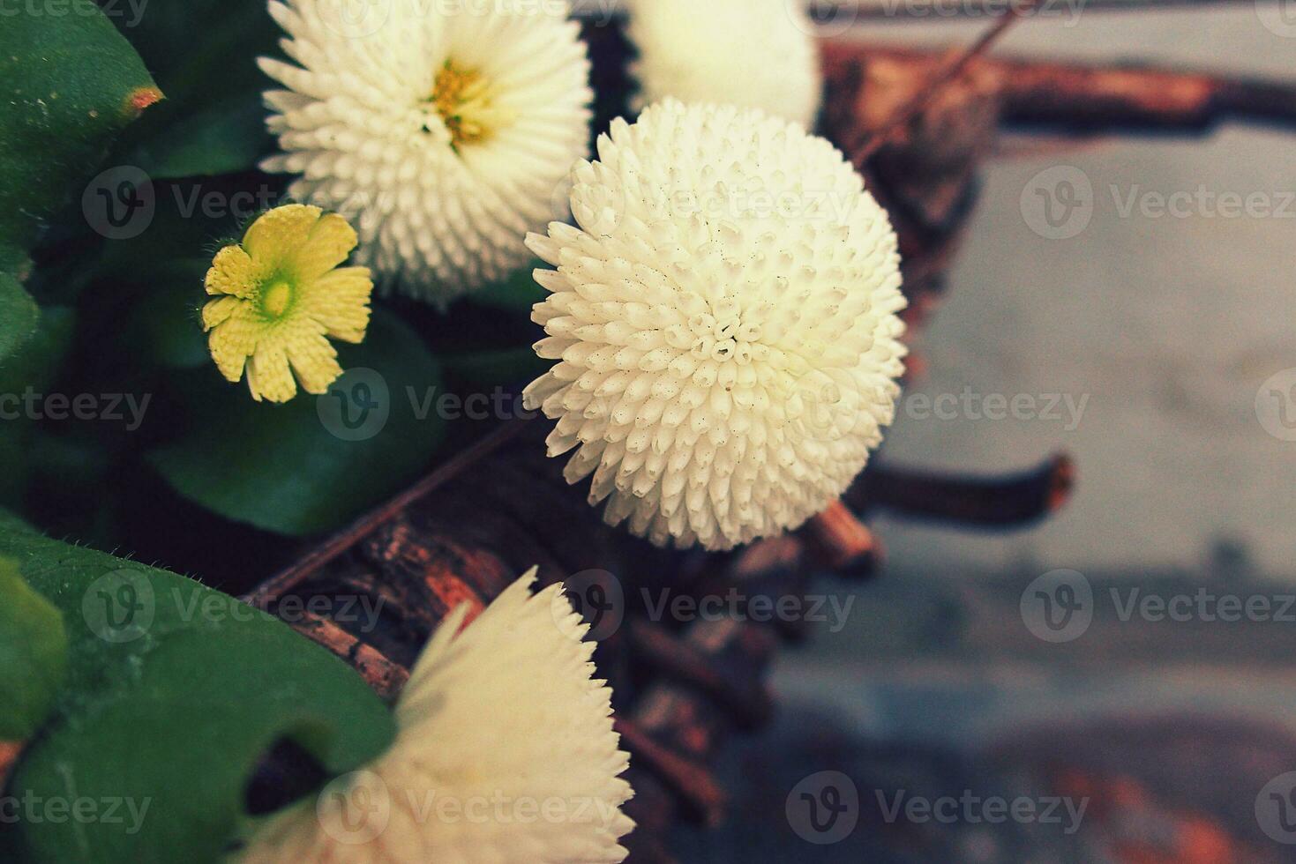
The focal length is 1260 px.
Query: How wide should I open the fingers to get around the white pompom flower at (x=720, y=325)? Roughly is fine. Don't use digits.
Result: Three centimetres
